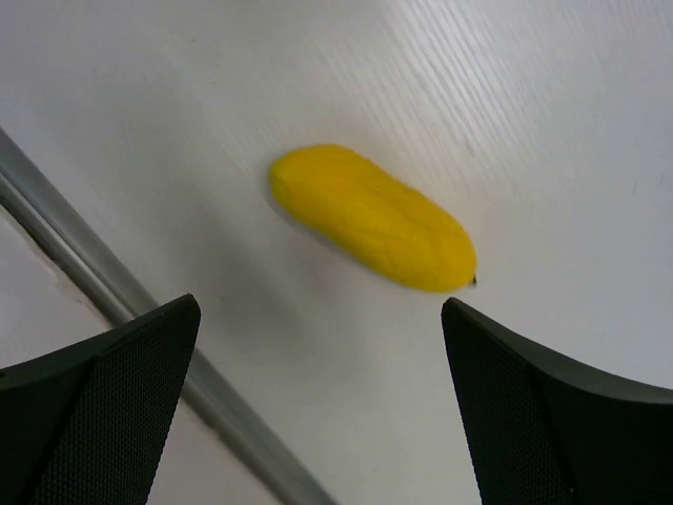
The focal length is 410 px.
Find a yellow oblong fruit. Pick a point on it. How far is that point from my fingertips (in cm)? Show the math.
Where the fingertips would meet: pixel (319, 304), depth ~ 14.9 cm
Yellow oblong fruit: pixel (398, 231), depth ~ 19.7 cm
Forward = object depth - fingertip depth = 19.7 - 14.9 = 4.8 cm
Right of the fingertips ~ 3.6 cm
Down from the fingertips ~ -2.9 cm
Total distance = sqrt(forward**2 + right**2 + down**2) = sqrt(4.8**2 + 3.6**2 + (-2.9)**2) = 6.7 cm
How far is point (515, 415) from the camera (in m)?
0.09
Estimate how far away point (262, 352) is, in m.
0.26
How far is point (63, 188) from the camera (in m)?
0.23
